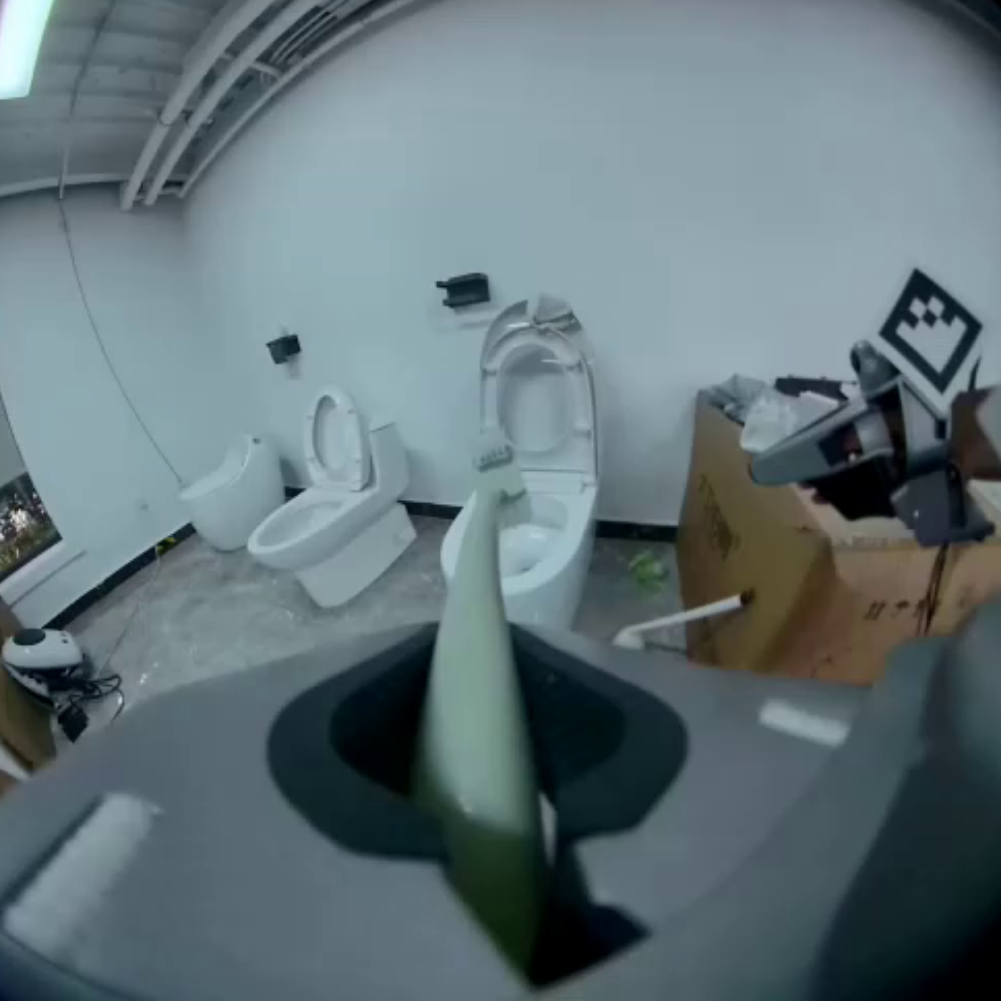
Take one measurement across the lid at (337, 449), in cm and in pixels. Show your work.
Actual size ≈ 41.6 cm
Opposite edges: (337, 387), (337, 487)
Apparent size = 487 − 387 = 100 px
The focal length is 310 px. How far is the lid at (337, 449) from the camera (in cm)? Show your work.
Depth = focal length × actual size / apparent size = 310 × 41.6 / 100 = 129.0 cm
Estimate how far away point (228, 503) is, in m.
1.564
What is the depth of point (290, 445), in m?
1.985
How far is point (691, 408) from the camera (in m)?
0.939
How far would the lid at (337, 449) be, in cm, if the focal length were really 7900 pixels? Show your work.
Depth = focal length × actual size / apparent size = 7900 × 41.6 / 100 = 3286.4 cm
